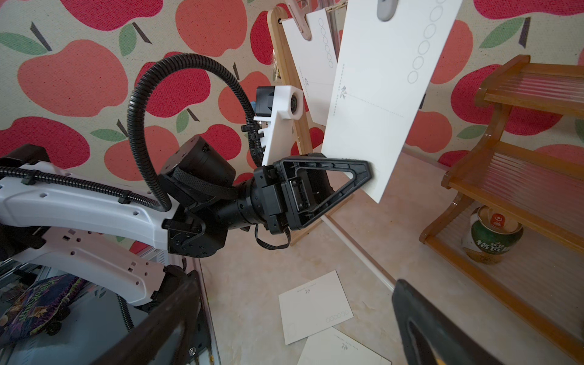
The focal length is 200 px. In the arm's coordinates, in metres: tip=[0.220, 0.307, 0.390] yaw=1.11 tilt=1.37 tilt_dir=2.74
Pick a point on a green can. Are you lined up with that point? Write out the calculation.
Green can: pixel (495, 231)
Going straight down, the gripper lands: below the picture
Error right in the picture ≈ 0.262 m
Error up in the picture ≈ 0.162 m
Picture right, in the arm's axes = (cos(yaw), sin(yaw)) = (cos(1.11), sin(1.11)) = (0.445, 0.896)
Picture up, in the arm's axes = (-sin(yaw), cos(yaw)) = (-0.896, 0.445)
Move = error right × picture right + error up × picture up = 0.262 × (0.445, 0.896) + 0.162 × (-0.896, 0.445) = (-0.029, 0.307) m
Target = tip + move = (0.220, 0.307) + (-0.029, 0.307) = (0.191, 0.614) m
Distance to move = √((-0.029)² + 0.307²) = 0.308 m
Lined up (within 0.02 m)? 0.308 ≥ 0.02, so no
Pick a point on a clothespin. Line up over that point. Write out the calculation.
Clothespin: pixel (299, 13)
Going straight down, the gripper lands: below the picture
Error right in the picture ≈ 0.028 m
Error up in the picture ≈ 0.241 m
Picture right, in the arm's axes = (cos(yaw), sin(yaw)) = (cos(1.11), sin(1.11)) = (0.445, 0.896)
Picture up, in the arm's axes = (-sin(yaw), cos(yaw)) = (-0.896, 0.445)
Move = error right × picture right + error up × picture up = 0.028 × (0.445, 0.896) + 0.241 × (-0.896, 0.445) = (-0.203, 0.132) m
Target = tip + move = (0.220, 0.307) + (-0.203, 0.132) = (0.017, 0.439) m
Distance to move = √((-0.203)² + 0.132²) = 0.242 m
Lined up to begin with (within 0.02 m)? 0.242 ≥ 0.02, so no
